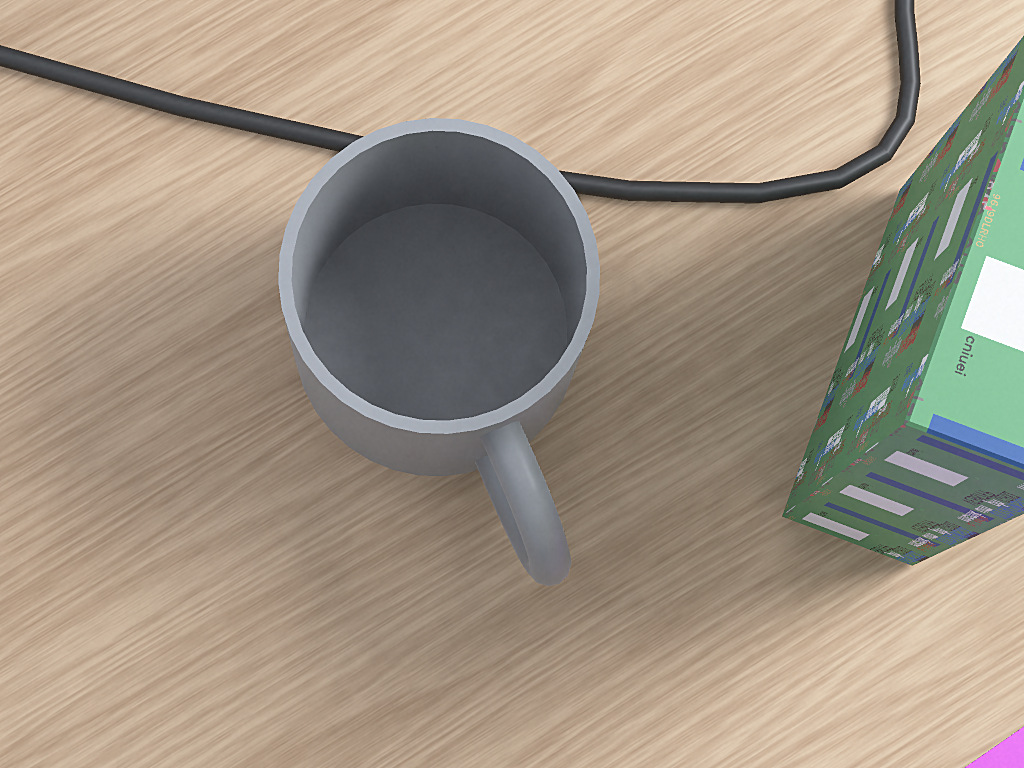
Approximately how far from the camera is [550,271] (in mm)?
684

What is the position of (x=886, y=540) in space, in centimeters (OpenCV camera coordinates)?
(9.2, 3.8, 65.6)

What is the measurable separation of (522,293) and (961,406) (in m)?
0.192

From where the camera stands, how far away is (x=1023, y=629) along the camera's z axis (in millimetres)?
679

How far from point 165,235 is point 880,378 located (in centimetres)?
20.4

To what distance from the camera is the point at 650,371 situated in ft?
2.249

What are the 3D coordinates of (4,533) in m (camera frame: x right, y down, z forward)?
(-0.128, 0.038, 0.673)

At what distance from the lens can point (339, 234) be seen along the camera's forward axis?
26.44 inches

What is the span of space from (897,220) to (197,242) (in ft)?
0.585

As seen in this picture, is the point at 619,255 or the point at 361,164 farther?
the point at 619,255

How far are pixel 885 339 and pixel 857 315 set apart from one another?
0.084 metres

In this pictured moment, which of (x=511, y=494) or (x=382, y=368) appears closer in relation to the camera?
(x=511, y=494)

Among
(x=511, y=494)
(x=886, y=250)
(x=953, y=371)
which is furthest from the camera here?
(x=886, y=250)

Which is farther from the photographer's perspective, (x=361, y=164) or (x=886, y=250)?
(x=886, y=250)

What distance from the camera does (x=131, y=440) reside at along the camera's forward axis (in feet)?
2.223

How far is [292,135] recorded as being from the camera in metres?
0.687

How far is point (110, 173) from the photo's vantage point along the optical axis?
27.09 inches

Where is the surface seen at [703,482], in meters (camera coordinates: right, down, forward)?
(0.049, 0.025, 0.682)

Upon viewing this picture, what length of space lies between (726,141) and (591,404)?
7.8 cm

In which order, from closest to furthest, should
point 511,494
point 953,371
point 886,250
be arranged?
point 953,371 → point 511,494 → point 886,250

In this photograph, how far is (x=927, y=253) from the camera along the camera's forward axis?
0.579 m

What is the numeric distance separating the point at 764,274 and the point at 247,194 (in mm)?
135

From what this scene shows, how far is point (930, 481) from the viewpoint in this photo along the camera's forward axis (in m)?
0.560
